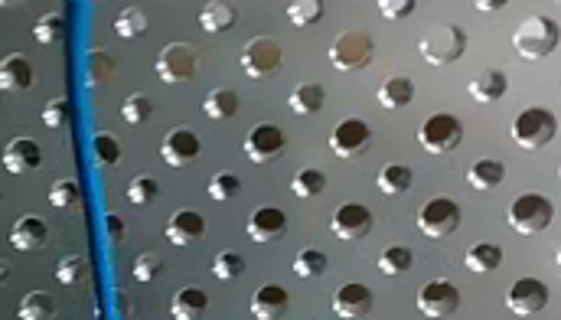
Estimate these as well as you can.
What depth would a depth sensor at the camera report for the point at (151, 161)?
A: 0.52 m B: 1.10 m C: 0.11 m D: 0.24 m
D
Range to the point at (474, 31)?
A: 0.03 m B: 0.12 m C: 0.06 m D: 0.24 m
D
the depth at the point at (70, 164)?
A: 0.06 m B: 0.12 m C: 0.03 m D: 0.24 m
D
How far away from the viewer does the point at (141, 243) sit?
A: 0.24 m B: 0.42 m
A
